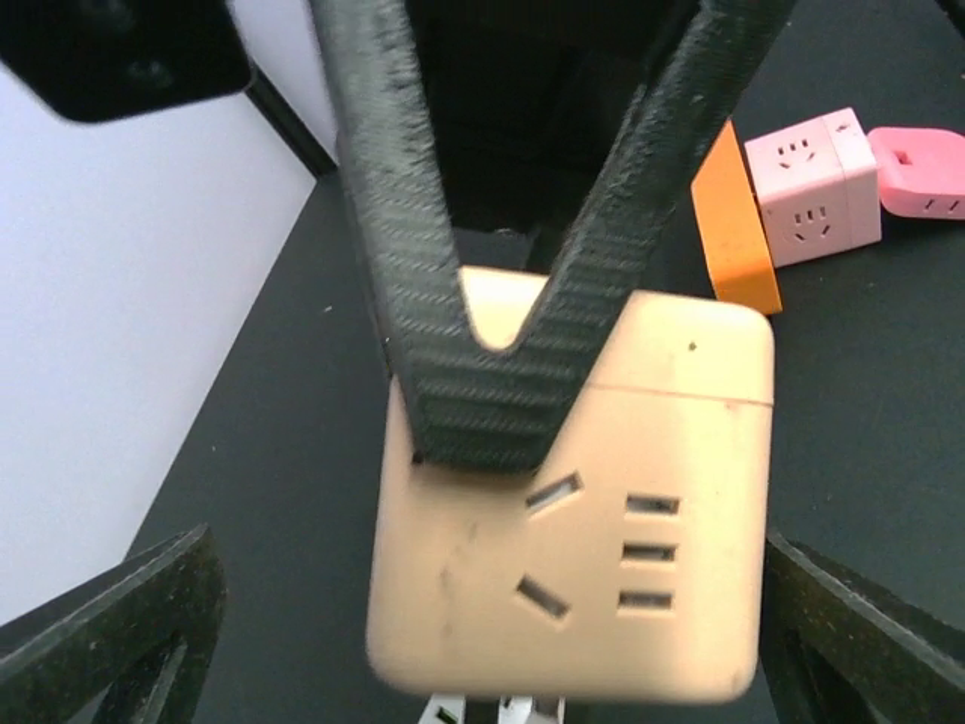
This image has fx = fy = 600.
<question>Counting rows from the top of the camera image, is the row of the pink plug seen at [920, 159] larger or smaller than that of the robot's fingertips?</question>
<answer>Smaller.</answer>
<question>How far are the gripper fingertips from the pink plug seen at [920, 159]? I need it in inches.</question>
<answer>14.5 inches.</answer>
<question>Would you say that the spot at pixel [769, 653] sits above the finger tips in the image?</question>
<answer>No.</answer>
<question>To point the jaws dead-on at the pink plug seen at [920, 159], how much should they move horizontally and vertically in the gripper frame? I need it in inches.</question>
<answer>9.5 inches right; 1.3 inches up.</answer>
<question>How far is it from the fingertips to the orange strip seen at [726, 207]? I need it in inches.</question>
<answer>12.0 inches.</answer>
